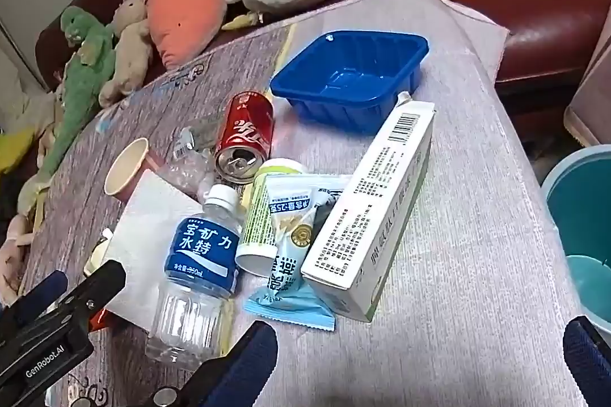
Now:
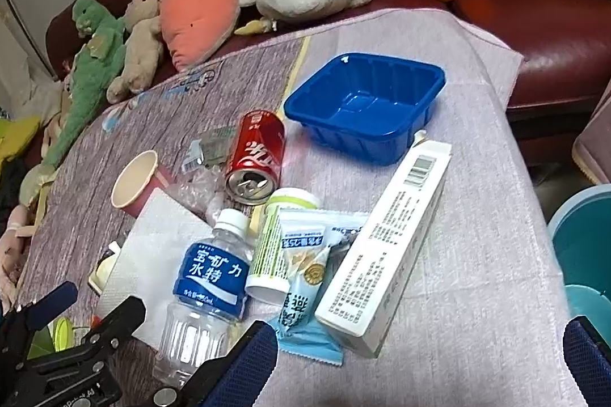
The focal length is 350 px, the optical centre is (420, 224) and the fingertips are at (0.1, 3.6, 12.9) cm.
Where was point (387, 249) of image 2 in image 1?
[372, 201]
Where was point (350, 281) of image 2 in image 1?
[335, 235]
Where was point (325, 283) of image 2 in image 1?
[311, 242]
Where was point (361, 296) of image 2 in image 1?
[346, 249]
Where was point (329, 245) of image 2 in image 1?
[315, 206]
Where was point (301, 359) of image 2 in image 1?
[293, 327]
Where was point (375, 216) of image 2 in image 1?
[359, 172]
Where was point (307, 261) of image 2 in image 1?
[294, 223]
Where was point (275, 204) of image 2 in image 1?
[264, 174]
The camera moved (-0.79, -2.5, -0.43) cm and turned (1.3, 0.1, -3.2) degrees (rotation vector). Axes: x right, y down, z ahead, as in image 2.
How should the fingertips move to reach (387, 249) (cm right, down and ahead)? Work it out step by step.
In image 1: (372, 201)
Lens distortion: small
Corrected for the turn = (372, 201) rotated by (-1.3, -0.1, 3.2) degrees = (373, 206)
Disparity in y = 206 - 249 = -43 px
Pixels from centre = 206 - 224 = -18 px
Depth = (focal length * move down - pixels from centre * move ahead) / disparity = (350 * (-2.5) - (-18) * (-0.43)) / (-43) = (-875 - 7.74) / (-43) = -882.74 / (-43) = 20.5 cm
Right of the camera = (x - centre x) * depth / focal length = (387 - 420) * 20.5 / 350 = -1.9 cm
Down from the camera = (y - centre y) * depth / focal length = (249 - 224) * 20.5 / 350 = 1.5 cm
Offset = (right, down, depth) - fingertips = (-1.9, 1.5, 20.5) - (0.1, 3.6, 12.9) = (-2.0, -2.1, 7.6) cm
Between the fingers? no
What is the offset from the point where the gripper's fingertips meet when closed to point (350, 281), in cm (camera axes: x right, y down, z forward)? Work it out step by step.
In image 1: (335, 235)
Lens distortion: small
Corrected for the turn = (335, 235) rotated by (-1.3, -0.1, 3.2) degrees = (334, 238)
Disparity in y = 238 - 281 = -43 px
Pixels from centre = 238 - 224 = 14 px
Depth = (focal length * move down - pixels from centre * move ahead) / disparity = (350 * (-2.5) - 14 * (-0.43)) / (-43) = (-875 - (-6.02)) / (-43) = -868.98 / (-43) = 20.2 cm
Right of the camera: about -4.2 cm
Down from the camera: about 3.4 cm
Offset = (right, down, depth) - fingertips = (-4.2, 3.4, 20.2) - (0.1, 3.6, 12.9) = (-4.3, -0.2, 7.3) cm
Between the fingers? no
